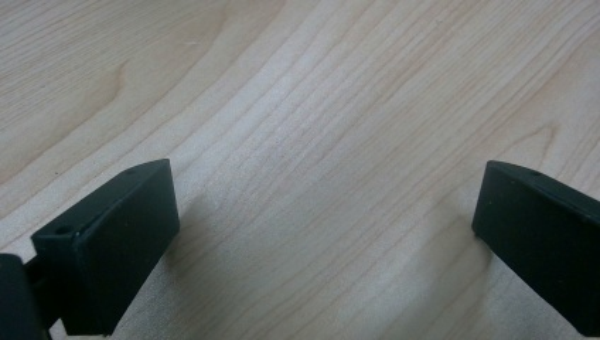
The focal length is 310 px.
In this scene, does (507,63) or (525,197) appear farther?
(507,63)

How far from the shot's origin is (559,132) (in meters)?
0.141

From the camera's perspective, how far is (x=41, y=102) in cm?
14.2

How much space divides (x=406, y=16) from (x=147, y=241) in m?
0.167

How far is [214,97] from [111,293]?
4.00 inches

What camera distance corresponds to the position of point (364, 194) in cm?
12.9

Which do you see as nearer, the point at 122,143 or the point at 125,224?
the point at 125,224

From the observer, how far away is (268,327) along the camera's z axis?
0.363ft

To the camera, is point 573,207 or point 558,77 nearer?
point 573,207

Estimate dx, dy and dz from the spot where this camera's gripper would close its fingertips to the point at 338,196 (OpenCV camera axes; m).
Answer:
(0.006, 0.009, 0.017)

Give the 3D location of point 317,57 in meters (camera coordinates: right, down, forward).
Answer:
(0.009, -0.057, 0.155)

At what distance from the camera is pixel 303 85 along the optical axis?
149 mm

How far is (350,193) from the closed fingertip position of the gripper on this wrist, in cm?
2.2

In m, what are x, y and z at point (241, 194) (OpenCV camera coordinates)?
(-0.025, 0.010, 0.128)

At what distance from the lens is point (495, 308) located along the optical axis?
4.46 inches

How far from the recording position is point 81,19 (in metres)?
0.162

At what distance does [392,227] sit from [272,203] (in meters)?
0.050

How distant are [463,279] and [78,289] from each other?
122mm

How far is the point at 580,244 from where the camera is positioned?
0.064 meters

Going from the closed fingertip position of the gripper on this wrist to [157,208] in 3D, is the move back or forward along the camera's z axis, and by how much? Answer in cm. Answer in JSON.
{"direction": "back", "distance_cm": 3.0}

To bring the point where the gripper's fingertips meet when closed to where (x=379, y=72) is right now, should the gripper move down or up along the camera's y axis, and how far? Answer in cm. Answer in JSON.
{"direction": "up", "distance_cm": 5.0}

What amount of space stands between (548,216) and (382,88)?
9.4cm

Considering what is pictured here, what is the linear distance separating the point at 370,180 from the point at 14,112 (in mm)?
164

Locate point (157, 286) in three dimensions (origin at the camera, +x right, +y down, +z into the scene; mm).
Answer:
(-54, 44, 115)

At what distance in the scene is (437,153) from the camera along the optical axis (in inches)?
5.37
